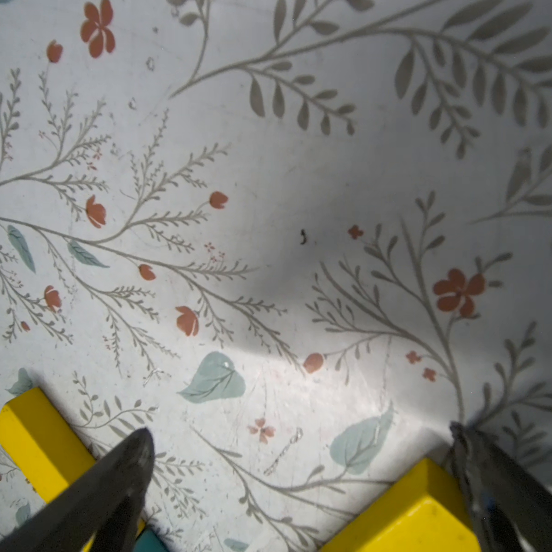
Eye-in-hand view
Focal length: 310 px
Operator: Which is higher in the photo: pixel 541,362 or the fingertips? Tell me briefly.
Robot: In the photo, pixel 541,362 appears higher than the fingertips.
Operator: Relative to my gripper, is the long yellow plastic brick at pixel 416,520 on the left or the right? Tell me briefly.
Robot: Confirmed: right.
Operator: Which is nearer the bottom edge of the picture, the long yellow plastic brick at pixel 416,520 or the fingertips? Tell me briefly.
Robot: The long yellow plastic brick at pixel 416,520 is closer to the bottom edge than the fingertips.
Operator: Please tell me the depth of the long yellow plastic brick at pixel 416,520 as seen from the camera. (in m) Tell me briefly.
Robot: 0.09 meters.
